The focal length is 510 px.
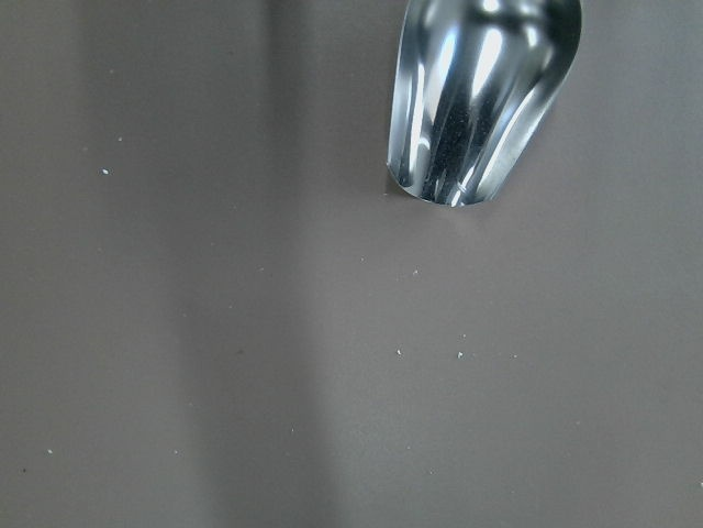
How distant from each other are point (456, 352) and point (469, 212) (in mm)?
93

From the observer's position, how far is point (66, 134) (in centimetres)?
33.0

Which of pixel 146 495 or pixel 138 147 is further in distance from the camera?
pixel 146 495

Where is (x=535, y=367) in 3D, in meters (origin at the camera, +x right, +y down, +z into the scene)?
(0.122, 0.070, 0.340)

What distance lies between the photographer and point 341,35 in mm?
319

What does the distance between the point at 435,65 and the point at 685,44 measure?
6.32 inches

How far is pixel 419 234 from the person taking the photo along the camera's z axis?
1.088 ft

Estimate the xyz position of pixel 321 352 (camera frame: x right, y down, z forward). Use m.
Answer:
(-0.021, 0.061, 0.342)

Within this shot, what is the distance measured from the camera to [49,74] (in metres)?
0.326

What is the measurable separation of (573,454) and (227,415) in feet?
0.780

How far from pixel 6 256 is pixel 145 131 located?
0.128 m

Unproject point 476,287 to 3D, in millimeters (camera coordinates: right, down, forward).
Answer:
(81, 17, 335)

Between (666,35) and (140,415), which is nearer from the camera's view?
(666,35)

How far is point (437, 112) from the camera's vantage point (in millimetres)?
304

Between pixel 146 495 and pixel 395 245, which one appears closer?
pixel 395 245

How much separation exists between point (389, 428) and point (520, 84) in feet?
0.770

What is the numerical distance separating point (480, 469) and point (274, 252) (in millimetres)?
204

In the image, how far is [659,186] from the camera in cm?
32.4

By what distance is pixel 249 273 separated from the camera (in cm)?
33.7

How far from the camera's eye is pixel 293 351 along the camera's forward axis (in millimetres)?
343

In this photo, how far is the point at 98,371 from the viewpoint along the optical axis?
34.8cm
